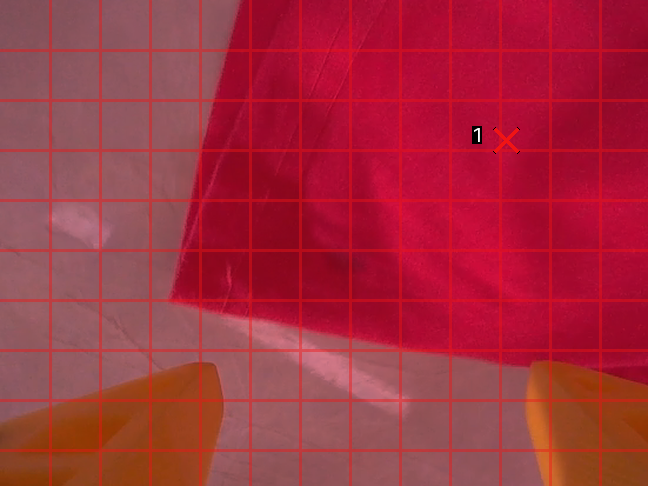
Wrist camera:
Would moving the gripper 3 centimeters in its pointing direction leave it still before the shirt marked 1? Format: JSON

{"answer": true}

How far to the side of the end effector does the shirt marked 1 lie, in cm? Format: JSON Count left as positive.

{"left_cm": -4.1}

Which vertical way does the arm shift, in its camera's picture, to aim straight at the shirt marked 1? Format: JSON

{"answer": "up"}

